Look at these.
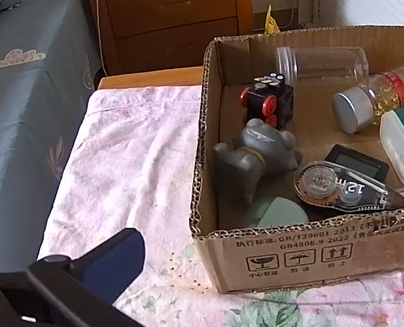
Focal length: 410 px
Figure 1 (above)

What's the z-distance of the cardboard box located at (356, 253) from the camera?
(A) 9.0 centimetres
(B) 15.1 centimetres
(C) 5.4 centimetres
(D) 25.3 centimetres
D
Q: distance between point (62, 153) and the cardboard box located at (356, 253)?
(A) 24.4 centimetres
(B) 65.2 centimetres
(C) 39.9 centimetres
B
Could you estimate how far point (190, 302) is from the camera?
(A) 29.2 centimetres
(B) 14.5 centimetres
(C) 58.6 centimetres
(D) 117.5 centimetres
A
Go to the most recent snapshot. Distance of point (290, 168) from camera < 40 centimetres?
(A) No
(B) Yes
B
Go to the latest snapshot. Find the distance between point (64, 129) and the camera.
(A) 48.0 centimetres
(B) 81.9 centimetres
B
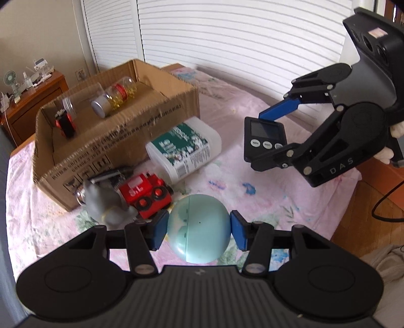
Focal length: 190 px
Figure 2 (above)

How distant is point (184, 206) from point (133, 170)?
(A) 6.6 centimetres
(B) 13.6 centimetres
B
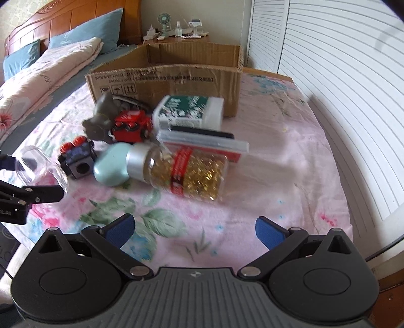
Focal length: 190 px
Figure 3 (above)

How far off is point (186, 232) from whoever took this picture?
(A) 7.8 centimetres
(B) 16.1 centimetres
B
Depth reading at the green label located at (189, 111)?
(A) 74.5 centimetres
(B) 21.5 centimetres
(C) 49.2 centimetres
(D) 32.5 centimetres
B
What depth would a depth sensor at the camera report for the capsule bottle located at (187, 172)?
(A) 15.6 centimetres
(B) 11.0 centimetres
A
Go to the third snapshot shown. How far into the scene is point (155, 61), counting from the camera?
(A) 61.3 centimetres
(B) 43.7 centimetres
B
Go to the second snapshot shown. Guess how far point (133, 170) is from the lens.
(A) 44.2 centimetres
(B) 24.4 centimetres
B
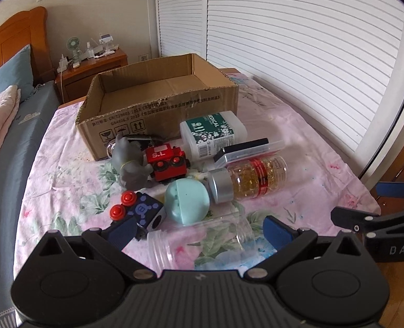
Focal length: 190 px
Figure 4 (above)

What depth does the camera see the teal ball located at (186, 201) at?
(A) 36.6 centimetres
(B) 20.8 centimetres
B
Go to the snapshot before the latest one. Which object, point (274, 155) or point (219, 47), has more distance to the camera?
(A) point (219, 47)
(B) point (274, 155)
A
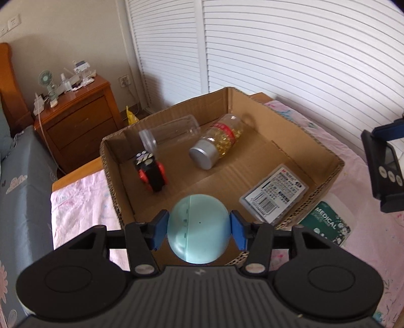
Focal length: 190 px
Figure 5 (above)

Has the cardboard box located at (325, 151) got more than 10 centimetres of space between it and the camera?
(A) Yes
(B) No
A
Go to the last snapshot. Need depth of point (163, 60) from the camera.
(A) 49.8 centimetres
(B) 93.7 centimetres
B
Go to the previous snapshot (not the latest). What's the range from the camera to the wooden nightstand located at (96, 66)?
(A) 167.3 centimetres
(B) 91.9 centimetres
B
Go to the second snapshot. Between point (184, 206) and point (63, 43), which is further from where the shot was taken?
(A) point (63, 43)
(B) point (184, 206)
A
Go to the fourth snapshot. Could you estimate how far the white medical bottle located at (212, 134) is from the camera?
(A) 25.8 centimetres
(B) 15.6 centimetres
A
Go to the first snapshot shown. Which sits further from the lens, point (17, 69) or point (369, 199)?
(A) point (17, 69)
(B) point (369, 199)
A
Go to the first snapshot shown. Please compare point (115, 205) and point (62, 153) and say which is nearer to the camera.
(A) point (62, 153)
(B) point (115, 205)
B
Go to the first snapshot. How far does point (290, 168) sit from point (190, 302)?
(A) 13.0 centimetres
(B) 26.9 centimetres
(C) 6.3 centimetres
A
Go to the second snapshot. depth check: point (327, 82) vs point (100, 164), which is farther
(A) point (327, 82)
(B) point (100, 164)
B
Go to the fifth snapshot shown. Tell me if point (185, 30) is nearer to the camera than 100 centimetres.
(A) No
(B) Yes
B
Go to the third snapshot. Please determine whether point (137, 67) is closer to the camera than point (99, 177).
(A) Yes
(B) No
B
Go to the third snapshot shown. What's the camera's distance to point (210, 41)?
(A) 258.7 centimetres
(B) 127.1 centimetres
B
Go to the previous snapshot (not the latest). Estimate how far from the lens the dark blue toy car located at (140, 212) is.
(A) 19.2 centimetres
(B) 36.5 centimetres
A
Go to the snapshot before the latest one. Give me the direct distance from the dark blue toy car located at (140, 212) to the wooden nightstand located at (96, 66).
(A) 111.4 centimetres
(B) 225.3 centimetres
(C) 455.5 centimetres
A
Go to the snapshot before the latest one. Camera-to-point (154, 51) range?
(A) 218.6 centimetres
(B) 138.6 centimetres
B
